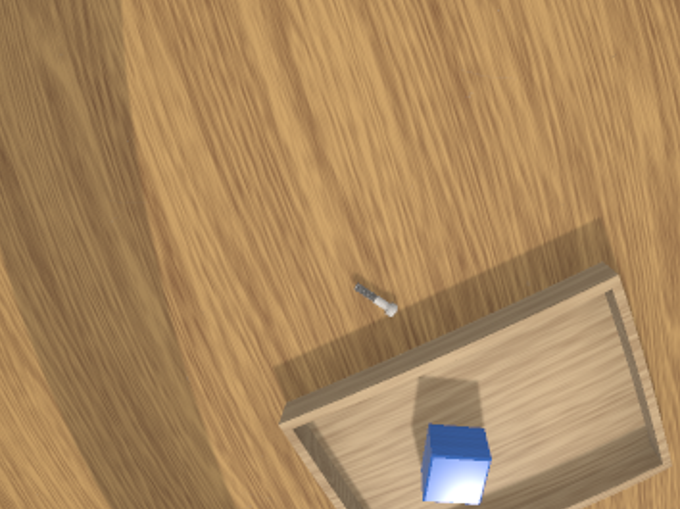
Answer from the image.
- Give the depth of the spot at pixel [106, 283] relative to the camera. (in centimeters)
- 27.2cm
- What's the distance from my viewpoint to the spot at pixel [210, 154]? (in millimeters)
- 249mm
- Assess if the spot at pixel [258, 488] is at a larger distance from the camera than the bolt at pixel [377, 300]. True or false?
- True
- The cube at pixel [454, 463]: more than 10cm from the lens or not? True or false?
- True
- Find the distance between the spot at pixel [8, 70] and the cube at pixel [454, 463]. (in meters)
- 0.301m
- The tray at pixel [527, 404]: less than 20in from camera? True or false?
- True
